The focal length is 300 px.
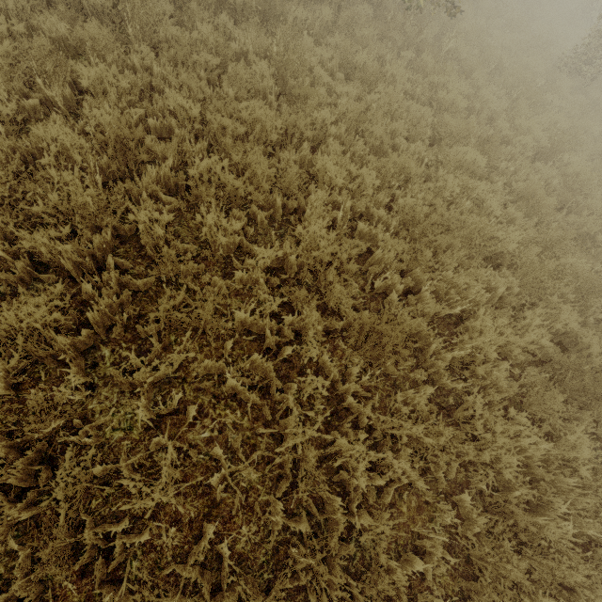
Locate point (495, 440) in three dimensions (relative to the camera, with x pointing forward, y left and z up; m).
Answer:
(2.99, -1.93, -1.39)

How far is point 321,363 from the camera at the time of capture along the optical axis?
3.36 metres

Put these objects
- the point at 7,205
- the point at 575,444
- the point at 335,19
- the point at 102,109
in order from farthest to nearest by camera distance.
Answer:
the point at 335,19
the point at 102,109
the point at 575,444
the point at 7,205

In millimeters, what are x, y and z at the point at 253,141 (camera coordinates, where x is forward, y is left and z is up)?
(4629, 730, 2452)

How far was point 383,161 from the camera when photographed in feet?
16.0

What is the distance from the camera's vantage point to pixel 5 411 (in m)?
2.46

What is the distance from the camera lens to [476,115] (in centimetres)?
707

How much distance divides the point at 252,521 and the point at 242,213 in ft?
10.7

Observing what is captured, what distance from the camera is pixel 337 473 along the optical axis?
2912 mm

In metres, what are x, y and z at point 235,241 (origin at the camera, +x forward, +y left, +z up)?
(3.60, 0.78, 0.71)

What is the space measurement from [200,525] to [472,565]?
2567 millimetres

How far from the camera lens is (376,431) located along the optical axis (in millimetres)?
3141

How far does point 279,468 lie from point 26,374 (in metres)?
2.33

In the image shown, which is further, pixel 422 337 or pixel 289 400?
pixel 422 337

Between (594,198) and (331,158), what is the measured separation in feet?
20.4

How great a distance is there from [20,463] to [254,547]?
6.15 ft

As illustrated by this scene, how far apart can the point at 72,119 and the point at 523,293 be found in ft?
22.4

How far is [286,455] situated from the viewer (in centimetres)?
248

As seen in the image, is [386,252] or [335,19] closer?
[386,252]

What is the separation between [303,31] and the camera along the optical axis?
644cm

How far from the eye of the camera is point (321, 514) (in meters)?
2.70

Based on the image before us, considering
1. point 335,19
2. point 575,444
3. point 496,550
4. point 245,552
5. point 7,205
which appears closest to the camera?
point 245,552

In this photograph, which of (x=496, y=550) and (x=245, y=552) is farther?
(x=496, y=550)
